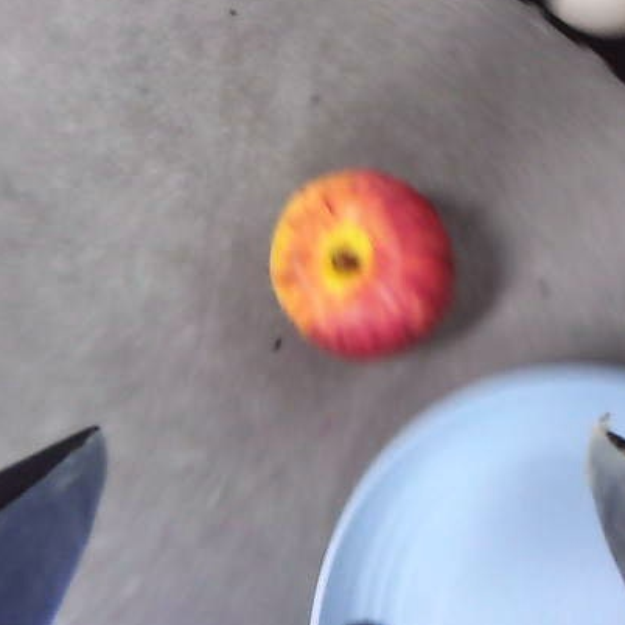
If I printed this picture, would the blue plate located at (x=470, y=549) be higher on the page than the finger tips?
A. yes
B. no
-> B
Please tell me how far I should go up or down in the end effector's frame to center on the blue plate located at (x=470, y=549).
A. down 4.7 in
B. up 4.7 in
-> A
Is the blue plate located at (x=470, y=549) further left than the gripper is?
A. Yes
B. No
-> B
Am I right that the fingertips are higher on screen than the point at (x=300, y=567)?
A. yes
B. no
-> A
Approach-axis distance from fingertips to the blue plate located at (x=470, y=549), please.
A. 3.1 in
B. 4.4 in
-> B
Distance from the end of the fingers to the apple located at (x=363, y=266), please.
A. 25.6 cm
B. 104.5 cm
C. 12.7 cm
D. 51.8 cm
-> C
